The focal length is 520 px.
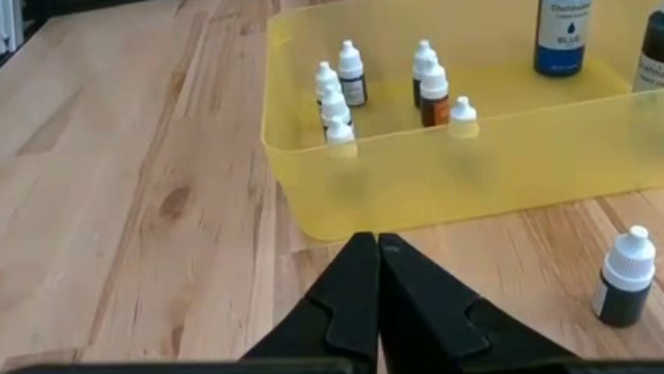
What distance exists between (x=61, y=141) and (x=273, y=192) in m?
0.210

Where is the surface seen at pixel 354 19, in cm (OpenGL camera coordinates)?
(1.6, 12.4, -37.5)

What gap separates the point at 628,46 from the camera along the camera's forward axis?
0.354 meters

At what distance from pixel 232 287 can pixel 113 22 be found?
49.7 cm

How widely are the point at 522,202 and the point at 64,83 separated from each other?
45.2 centimetres

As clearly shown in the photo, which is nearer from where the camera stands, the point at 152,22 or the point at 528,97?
the point at 528,97

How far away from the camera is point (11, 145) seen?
16.68 inches

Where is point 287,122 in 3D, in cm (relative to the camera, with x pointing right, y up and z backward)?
(-2.8, 4.1, -32.8)

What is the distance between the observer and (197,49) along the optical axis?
0.523m

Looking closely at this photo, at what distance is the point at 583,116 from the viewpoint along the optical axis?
23.5 centimetres

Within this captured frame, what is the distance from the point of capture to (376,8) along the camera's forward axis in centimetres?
37.2

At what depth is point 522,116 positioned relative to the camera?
23.2cm

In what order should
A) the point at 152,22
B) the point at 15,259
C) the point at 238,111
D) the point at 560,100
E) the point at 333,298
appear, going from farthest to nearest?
1. the point at 152,22
2. the point at 238,111
3. the point at 560,100
4. the point at 15,259
5. the point at 333,298

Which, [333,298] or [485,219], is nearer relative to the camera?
[333,298]

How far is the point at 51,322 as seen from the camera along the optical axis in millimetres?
270

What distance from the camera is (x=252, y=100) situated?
422mm

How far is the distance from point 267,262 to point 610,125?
0.607 feet

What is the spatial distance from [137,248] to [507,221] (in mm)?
212

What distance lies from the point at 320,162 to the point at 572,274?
131mm

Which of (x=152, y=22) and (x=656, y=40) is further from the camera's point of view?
(x=152, y=22)

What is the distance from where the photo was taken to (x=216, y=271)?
281 millimetres

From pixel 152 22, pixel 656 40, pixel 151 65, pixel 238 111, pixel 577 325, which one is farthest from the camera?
pixel 152 22

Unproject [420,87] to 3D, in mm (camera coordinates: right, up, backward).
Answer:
(58, 65, -334)
